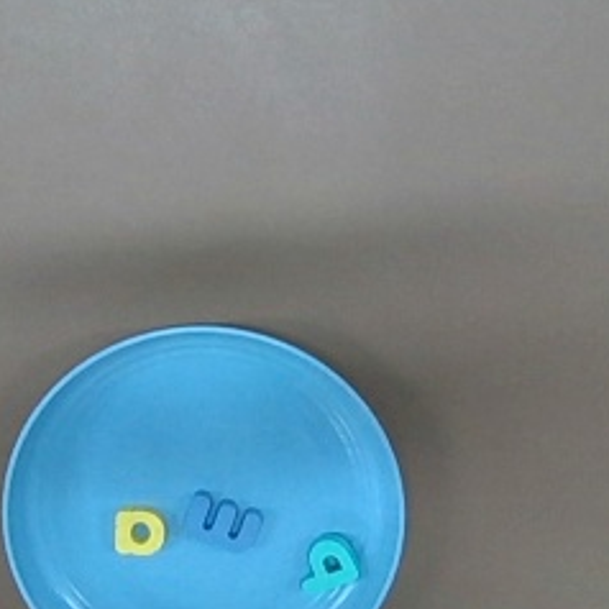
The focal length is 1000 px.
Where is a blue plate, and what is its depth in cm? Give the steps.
Position in the image: (203, 505)
Edge pixels: (3, 515), (403, 515)
Size in pixels = 403 - 3 = 400 px
Physical size ≈ 19.9 cm
Distance = focal length × physical size / size in pixels = 1000 × 19.9 / 400 = 49.8 cm
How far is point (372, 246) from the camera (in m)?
0.49
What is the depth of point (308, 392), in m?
0.50
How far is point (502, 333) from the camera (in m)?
0.50
